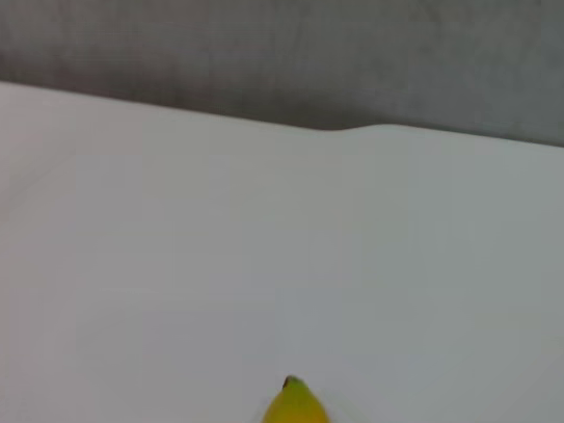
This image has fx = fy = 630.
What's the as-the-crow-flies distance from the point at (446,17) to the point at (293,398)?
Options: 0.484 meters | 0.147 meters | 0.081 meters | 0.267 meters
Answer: 0.267 meters
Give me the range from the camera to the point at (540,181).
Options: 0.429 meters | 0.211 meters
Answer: 0.429 meters
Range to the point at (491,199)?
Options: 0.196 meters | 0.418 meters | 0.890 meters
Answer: 0.418 meters
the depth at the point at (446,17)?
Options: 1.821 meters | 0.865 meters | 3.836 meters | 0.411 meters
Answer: 0.411 meters
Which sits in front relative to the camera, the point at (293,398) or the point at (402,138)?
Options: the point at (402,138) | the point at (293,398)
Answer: the point at (293,398)
